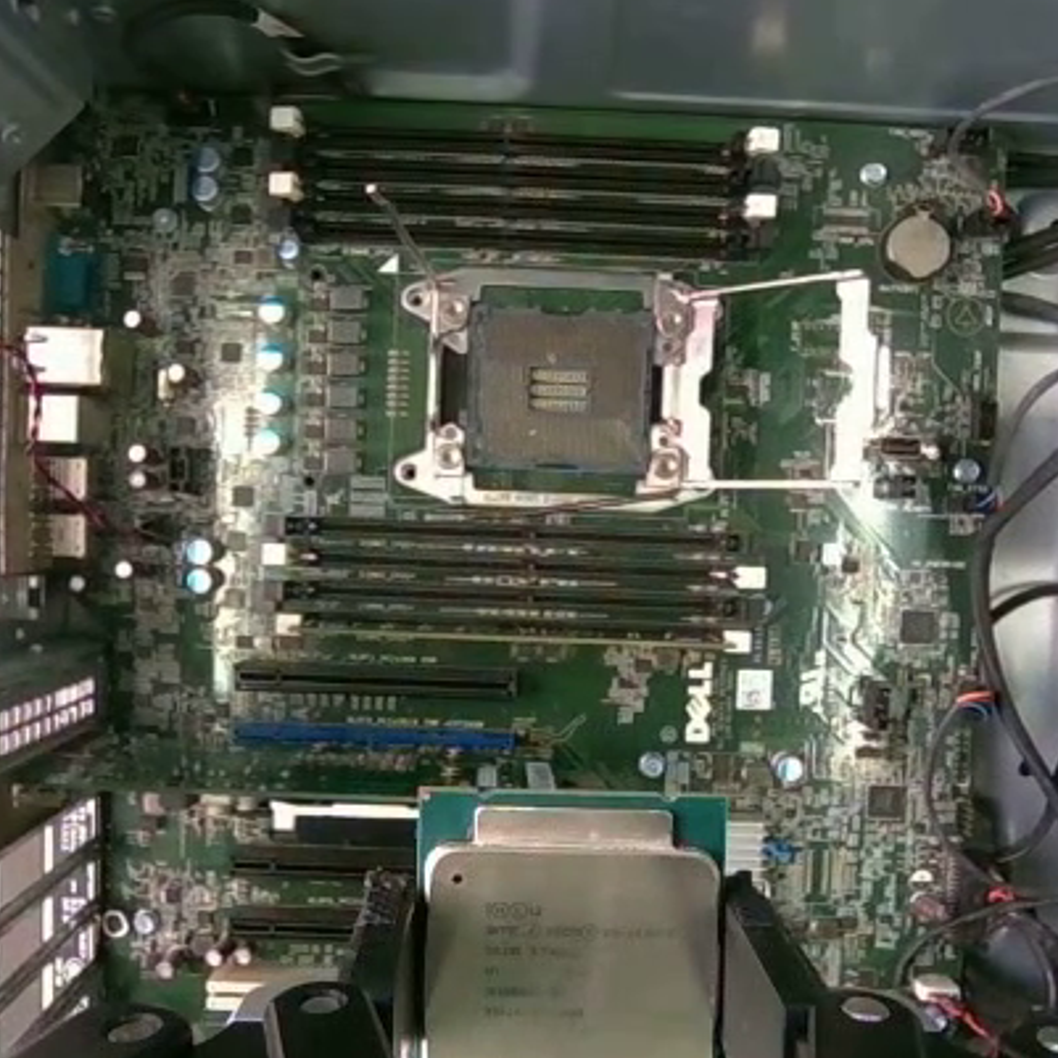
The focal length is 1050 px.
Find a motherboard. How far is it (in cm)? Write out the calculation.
Pixel: (539, 452)
Edge pixels: (61, 555), (960, 565)
Size in the image = √((960 - 61)² + (565 - 555)²) = 899 px
Actual size ≈ 28.9 cm
Depth = focal length × actual size / size in the image = 1050 × 28.9 / 899 = 33.8 cm
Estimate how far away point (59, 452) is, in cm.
32.0
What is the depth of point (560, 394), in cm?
33.7
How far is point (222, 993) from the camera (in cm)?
33.1
